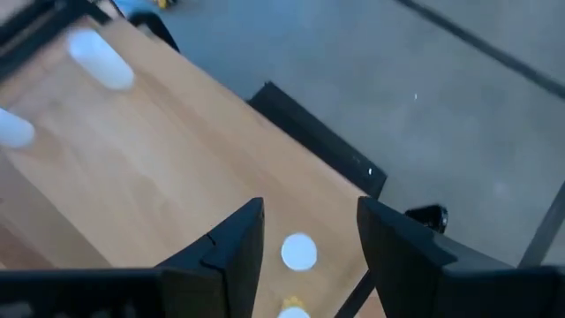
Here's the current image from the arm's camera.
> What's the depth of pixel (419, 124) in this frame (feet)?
Estimated at 4.5 feet.
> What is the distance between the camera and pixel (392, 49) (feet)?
4.8 feet from the camera.
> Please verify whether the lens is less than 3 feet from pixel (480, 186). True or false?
False.
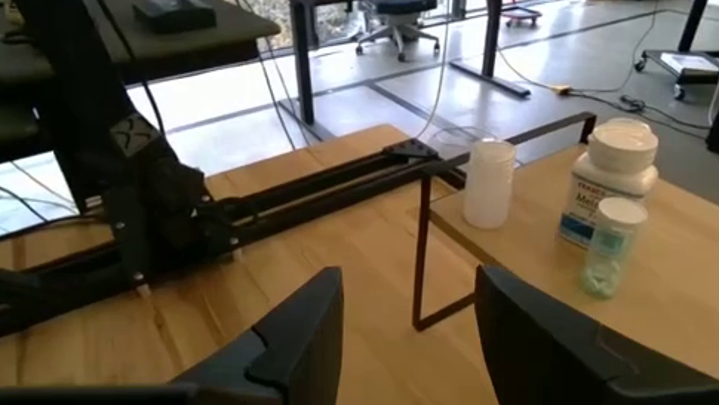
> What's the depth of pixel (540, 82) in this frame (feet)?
Estimated at 10.6 feet.
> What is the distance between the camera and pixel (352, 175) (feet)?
2.3 feet from the camera.
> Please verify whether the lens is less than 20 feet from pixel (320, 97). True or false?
True.
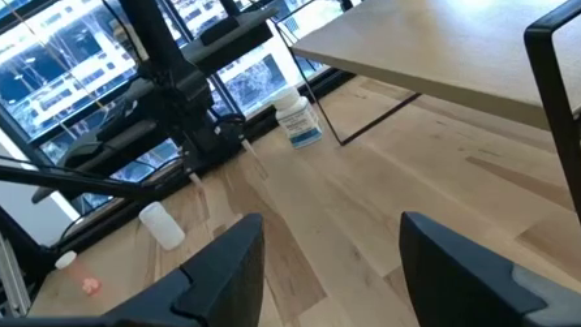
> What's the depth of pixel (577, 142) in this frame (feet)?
Estimated at 0.5 feet.
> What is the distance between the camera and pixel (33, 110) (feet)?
9.8 feet from the camera.
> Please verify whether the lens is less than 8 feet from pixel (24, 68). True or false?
False.
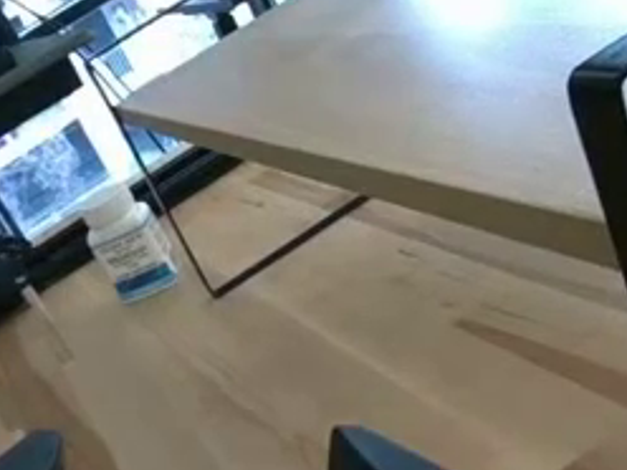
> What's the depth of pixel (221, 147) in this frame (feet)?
Estimated at 1.1 feet.
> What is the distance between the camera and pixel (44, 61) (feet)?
3.6 feet from the camera.
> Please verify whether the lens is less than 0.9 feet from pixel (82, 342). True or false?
False.
